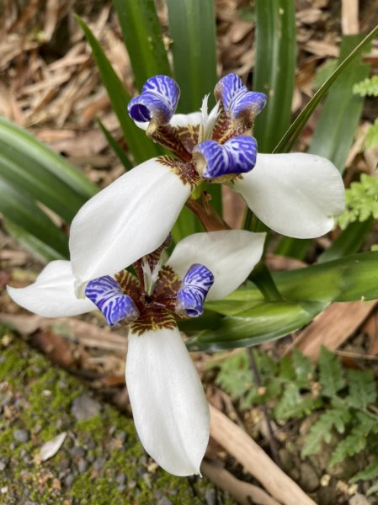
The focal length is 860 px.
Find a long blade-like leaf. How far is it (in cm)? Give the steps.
Location: (119, 100)
Opposite edges: (77, 16), (145, 159)
Span in pixels = √((145 - 77)² + (159 - 16)²) = 158 px
Real span ≈ 6.0 cm
Depth = focal length × real span / span in pixels = 860 × 6.0 / 158 = 32.7 cm
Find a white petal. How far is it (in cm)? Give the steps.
Location: (167, 400)
Opposite edges: (150, 331), (185, 474)
Span in pixels = √((185 - 150)² + (474 - 331)²) = 147 px
Real span ≈ 4.4 cm
Depth = focal length × real span / span in pixels = 860 × 4.4 / 147 = 25.7 cm
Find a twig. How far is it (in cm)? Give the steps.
Location: (264, 410)
Opposite edges: (248, 347), (279, 467)
Span in pixels = √((279 - 248)² + (467 - 347)²) = 124 px
Real span ≈ 4.8 cm
Depth = focal length × real span / span in pixels = 860 × 4.8 / 124 = 33.3 cm
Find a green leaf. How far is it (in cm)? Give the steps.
Location: (336, 138)
Opposite edges: (304, 257), (356, 35)
Span in pixels = √((356 - 304)² + (257 - 35)²) = 228 px
Real span ≈ 9.1 cm
Depth = focal length × real span / span in pixels = 860 × 9.1 / 228 = 34.3 cm
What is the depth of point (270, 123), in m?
0.34
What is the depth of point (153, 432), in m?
0.25
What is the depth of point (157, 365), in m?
0.26
